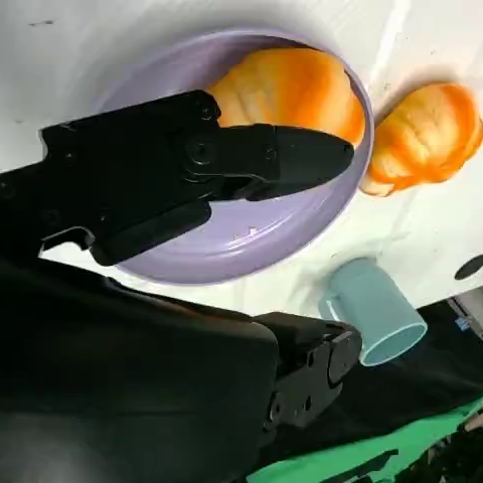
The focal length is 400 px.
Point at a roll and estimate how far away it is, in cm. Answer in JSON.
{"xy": [292, 90], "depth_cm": 19.3}
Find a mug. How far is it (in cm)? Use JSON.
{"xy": [376, 312], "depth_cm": 39.1}
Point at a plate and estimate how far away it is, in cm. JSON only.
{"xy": [267, 236], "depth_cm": 32.1}
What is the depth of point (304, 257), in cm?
38.5
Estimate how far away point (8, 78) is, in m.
0.177
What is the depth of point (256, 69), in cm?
19.5
